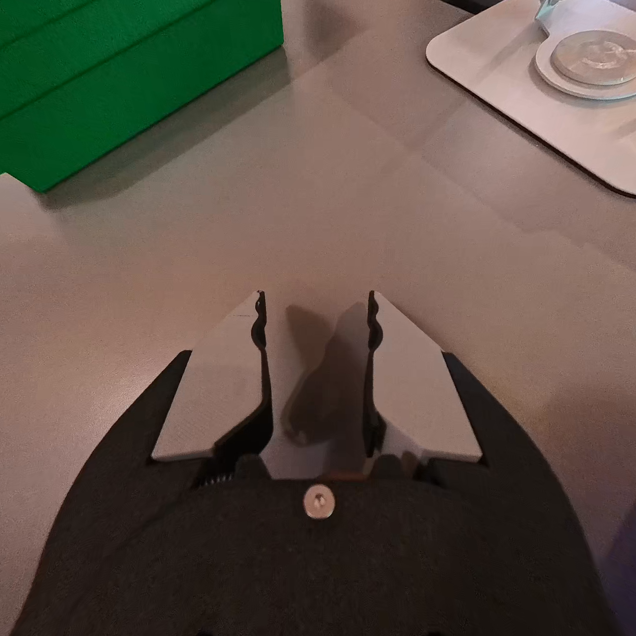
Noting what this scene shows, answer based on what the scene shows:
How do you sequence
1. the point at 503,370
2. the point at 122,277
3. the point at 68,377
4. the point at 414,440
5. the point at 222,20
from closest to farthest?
the point at 414,440, the point at 503,370, the point at 68,377, the point at 122,277, the point at 222,20

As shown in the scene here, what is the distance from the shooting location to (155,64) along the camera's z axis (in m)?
0.209

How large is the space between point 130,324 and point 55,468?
0.087 meters

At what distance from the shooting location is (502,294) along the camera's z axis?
161mm

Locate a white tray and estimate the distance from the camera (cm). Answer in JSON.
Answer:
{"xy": [499, 86], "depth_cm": 21.6}

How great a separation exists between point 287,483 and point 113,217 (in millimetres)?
246

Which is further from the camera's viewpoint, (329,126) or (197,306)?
(329,126)

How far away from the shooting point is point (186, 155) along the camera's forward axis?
0.225 meters

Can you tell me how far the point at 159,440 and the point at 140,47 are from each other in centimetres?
28.0

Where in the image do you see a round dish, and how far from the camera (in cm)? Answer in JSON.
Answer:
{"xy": [592, 62], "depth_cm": 20.4}

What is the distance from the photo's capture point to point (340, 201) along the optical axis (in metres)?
0.196

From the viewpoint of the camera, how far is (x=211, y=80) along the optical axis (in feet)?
0.802

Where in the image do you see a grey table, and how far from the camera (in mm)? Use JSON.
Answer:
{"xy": [309, 206], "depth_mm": 197}

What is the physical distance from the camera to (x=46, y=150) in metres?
0.203

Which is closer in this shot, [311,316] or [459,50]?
[311,316]

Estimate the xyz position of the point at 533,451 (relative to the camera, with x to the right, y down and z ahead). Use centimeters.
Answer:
(5.0, 3.1, 6.2)

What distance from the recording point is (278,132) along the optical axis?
226 millimetres

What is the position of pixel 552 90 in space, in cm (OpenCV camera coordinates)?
(18.4, -17.9, 20.9)

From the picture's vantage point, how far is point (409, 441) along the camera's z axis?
64mm

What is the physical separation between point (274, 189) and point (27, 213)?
205mm
